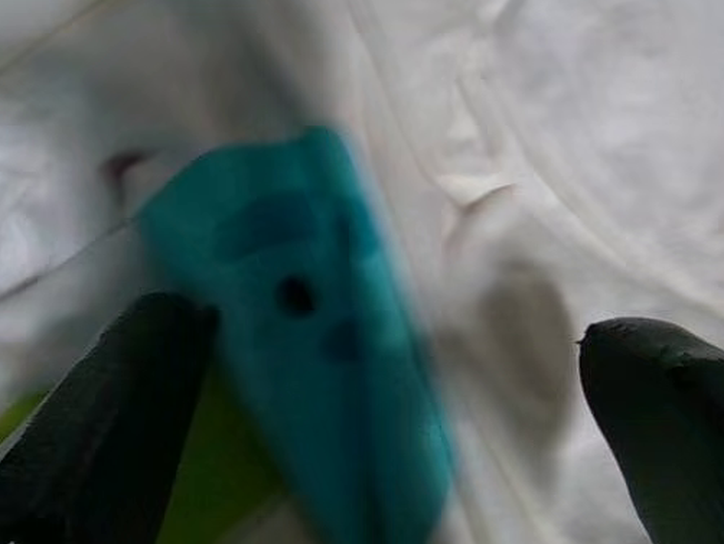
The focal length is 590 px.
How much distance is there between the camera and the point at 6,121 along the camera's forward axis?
11.3 cm

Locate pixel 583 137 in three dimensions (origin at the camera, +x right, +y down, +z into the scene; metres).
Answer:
(0.058, -0.035, 0.155)

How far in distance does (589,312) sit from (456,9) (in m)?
0.084

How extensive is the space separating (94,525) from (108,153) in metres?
0.078

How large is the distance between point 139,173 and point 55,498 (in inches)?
2.95

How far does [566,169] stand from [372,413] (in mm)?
86

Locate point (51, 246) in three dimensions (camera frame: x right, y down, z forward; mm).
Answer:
(-58, -5, 107)

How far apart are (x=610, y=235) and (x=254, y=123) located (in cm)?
9.0

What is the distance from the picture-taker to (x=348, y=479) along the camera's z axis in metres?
0.097

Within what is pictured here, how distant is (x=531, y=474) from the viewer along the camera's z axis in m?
0.108

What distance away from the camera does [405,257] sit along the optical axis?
12.0 centimetres

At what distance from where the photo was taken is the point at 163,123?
0.395 feet

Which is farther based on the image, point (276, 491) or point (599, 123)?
point (599, 123)

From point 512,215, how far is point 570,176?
0.024m

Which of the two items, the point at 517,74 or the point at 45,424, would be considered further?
the point at 517,74

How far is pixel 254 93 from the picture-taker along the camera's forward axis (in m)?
0.127

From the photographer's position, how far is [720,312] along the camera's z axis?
14.4 cm

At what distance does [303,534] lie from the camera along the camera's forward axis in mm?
94

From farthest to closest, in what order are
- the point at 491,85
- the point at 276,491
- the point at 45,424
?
the point at 491,85 → the point at 276,491 → the point at 45,424

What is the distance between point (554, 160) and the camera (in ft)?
0.489

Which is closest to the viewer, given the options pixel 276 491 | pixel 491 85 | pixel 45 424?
pixel 45 424

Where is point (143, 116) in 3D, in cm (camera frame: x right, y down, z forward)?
(-4.6, -3.2, 12.0)

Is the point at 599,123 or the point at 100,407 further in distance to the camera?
the point at 599,123
